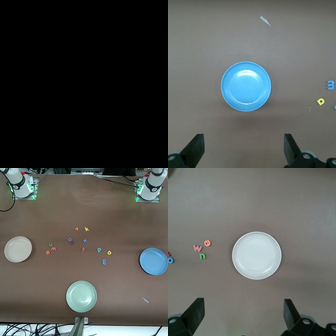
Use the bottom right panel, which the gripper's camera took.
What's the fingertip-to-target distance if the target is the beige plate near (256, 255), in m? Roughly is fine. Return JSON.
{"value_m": 0.40}
